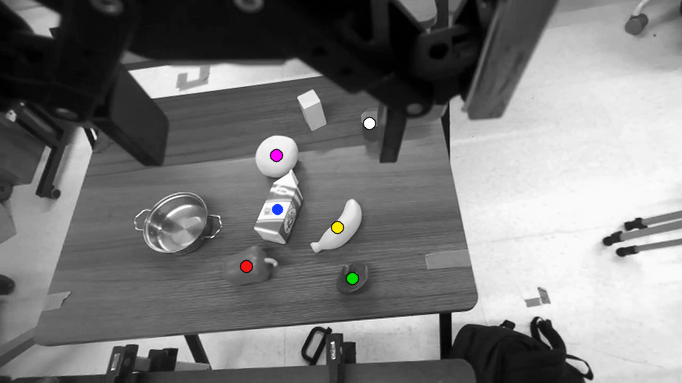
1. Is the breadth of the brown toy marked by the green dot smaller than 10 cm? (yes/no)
yes
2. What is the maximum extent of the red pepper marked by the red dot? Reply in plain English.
Estimated 7.4 cm.
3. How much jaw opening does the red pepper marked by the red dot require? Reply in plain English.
About 5.0 cm, judging by the image.
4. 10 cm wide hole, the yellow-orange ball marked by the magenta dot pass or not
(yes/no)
yes
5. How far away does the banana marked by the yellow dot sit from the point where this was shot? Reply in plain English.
Depth: 57.3 cm.
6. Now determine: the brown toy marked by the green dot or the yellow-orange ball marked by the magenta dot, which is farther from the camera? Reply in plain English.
The yellow-orange ball is farther.
